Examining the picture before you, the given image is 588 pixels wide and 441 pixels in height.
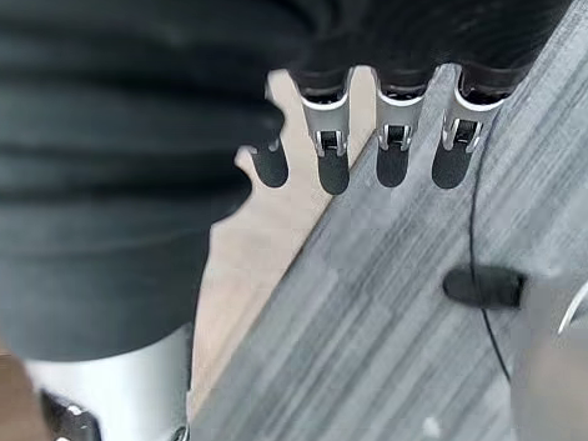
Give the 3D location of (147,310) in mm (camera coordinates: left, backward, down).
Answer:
(23, -62, 14)

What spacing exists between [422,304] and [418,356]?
82 millimetres

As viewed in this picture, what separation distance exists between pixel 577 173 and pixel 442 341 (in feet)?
0.983

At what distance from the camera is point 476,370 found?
0.552 meters

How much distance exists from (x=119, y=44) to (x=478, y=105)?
11.1 cm

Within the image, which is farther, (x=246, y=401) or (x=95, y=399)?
(x=246, y=401)

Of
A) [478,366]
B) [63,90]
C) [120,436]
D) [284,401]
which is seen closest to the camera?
[63,90]

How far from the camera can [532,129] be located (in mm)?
563

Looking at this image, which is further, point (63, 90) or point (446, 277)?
point (446, 277)

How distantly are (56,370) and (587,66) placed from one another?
0.695 metres

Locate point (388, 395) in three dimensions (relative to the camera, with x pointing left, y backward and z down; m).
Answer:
(-0.150, -0.591, 0.276)

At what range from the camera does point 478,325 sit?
558 mm

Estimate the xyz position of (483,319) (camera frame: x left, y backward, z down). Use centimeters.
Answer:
(-27.9, -55.7, 14.4)

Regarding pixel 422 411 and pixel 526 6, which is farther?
pixel 422 411

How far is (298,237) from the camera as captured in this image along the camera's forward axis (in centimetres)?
65.4

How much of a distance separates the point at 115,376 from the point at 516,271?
60.0cm

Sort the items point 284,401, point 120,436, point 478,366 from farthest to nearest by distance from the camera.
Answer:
point 284,401
point 478,366
point 120,436

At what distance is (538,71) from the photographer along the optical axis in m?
0.568

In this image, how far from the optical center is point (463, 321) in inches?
22.25

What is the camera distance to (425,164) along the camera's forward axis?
0.609 m

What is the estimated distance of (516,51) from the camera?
89mm

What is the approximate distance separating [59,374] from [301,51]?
6.6cm

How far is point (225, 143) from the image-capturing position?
6.4cm
